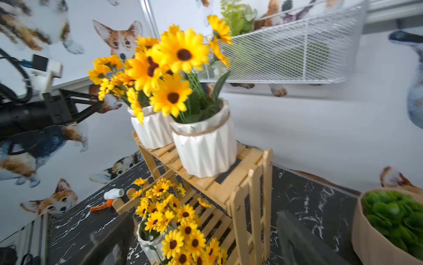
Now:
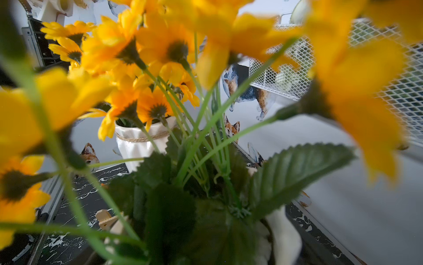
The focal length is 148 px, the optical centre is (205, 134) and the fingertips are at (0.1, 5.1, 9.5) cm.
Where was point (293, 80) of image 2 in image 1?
[223, 71]
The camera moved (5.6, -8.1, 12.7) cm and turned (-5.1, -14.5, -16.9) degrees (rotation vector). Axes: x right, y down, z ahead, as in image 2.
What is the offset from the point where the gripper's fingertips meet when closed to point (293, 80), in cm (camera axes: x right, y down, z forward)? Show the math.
Same point in image 1: (223, 71)
Lens distortion: small, but non-square pixels can throw off triangulation
Depth ≈ 25.5 cm
Right of the camera ≈ 15.2 cm
Down from the camera ≈ -8.7 cm
Offset = (right, down, depth) - fingertips = (15.2, -8.7, 25.5) - (0.1, 5.1, 9.5) = (15.1, -13.8, 16.0) cm
Between the fingers? no
